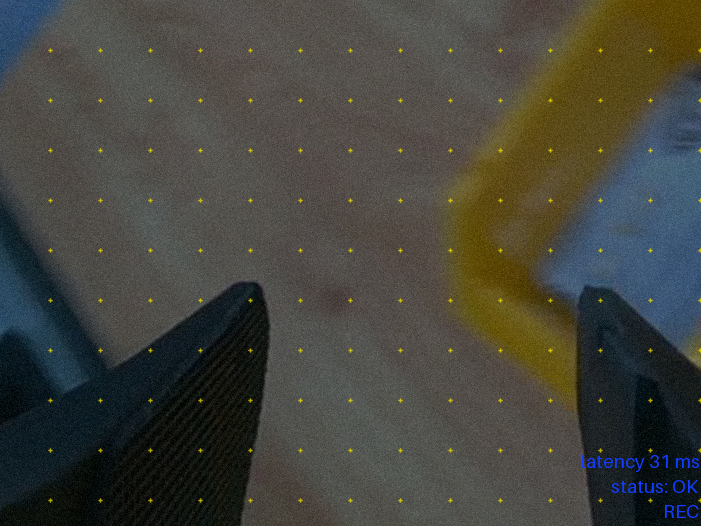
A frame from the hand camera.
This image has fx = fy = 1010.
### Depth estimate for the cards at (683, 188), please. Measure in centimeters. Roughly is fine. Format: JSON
{"estimate_cm": 39}

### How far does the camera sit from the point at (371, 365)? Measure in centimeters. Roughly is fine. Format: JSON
{"estimate_cm": 47}

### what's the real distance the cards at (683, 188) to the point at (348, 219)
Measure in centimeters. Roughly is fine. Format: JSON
{"estimate_cm": 18}

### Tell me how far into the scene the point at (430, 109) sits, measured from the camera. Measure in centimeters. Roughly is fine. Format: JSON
{"estimate_cm": 49}

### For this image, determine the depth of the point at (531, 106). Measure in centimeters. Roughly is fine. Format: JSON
{"estimate_cm": 37}

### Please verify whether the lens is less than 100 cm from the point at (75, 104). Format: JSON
{"estimate": true}

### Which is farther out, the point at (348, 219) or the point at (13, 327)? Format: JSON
{"estimate": "point at (13, 327)"}

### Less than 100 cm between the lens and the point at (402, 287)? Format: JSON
{"estimate": true}

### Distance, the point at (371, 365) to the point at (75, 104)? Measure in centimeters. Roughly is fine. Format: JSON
{"estimate_cm": 30}

